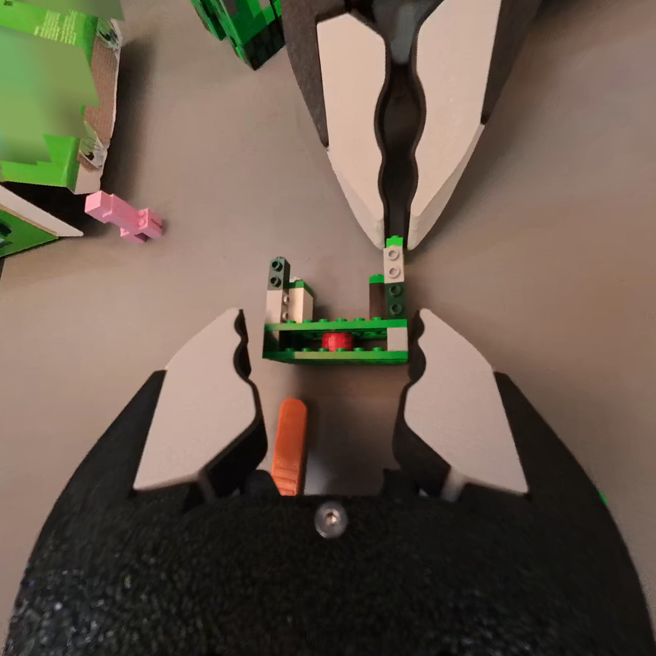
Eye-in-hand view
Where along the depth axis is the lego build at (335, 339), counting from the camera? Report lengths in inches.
4.9

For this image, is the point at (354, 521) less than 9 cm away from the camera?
yep

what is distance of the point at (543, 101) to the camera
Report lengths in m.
0.155

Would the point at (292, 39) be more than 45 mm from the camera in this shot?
yep

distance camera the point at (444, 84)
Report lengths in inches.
4.1

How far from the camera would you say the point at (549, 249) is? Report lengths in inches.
5.3

